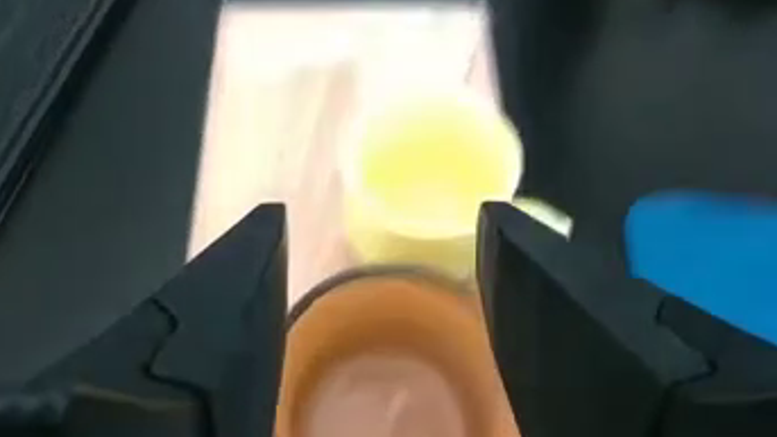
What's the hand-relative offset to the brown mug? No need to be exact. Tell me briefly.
The fingertips need to go 2cm right, 18cm down and 15cm forward.
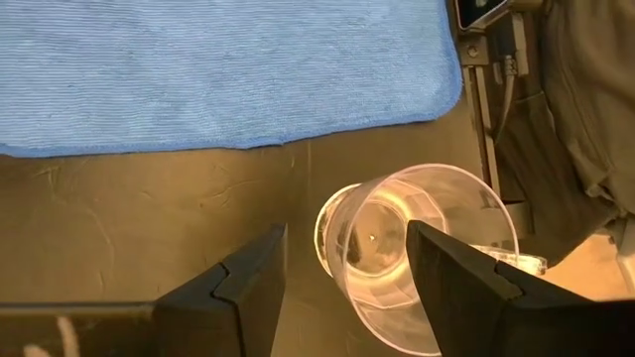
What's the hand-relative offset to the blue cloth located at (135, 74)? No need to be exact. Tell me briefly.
The fingertips need to go 11cm left, 5cm up and 9cm forward.
